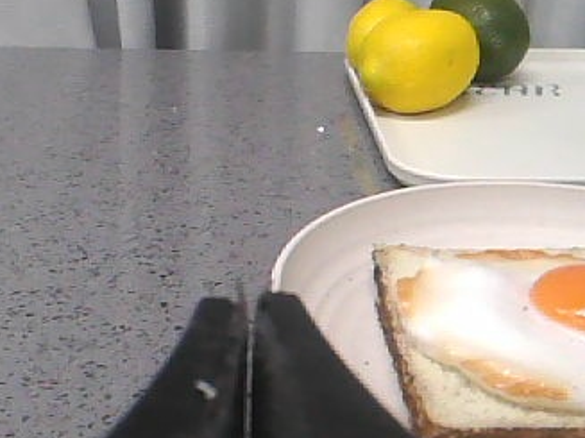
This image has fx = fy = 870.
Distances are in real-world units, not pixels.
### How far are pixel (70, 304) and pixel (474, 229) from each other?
16.5 centimetres

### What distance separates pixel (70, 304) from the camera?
32.4 centimetres

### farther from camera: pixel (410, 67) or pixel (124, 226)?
Pixel (410, 67)

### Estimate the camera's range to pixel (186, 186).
43.2 centimetres

